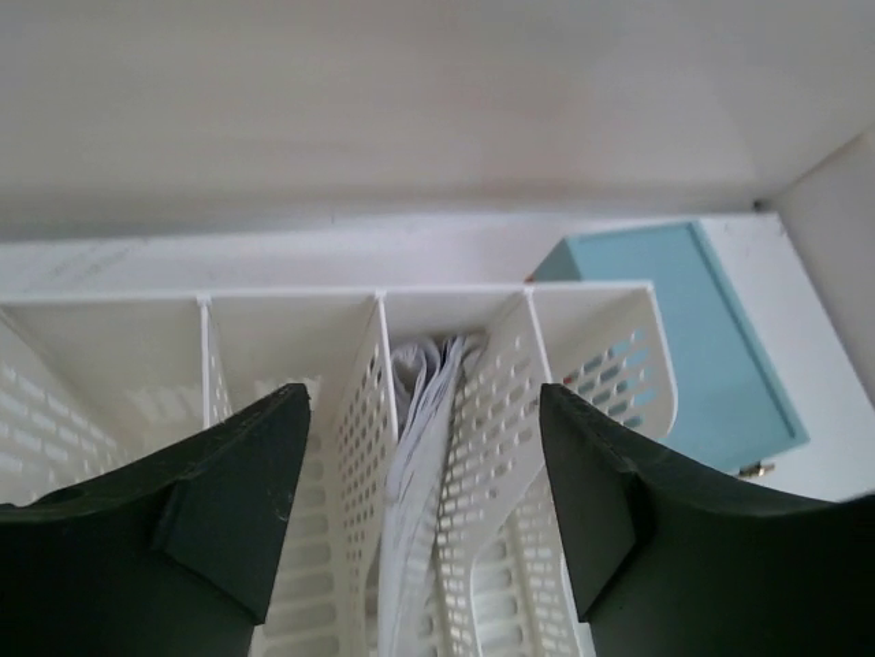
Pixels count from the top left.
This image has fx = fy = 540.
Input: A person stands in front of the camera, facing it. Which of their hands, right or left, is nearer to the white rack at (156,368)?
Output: right
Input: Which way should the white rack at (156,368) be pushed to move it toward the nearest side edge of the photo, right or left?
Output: left
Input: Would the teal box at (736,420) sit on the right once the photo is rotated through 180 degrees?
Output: no
